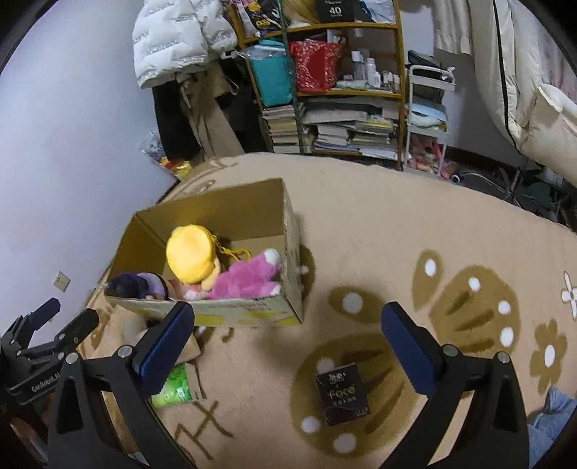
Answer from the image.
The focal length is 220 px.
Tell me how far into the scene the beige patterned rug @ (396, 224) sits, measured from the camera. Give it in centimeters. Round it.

Depth: 32 cm.

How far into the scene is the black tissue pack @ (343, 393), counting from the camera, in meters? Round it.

Around 0.18 m.

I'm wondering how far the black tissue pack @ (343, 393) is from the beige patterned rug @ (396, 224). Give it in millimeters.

258 mm

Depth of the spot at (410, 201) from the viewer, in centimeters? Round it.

Estimated at 35 cm.

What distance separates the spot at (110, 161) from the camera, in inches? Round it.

It's about 33 in away.

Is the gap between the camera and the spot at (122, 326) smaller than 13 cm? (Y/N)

N

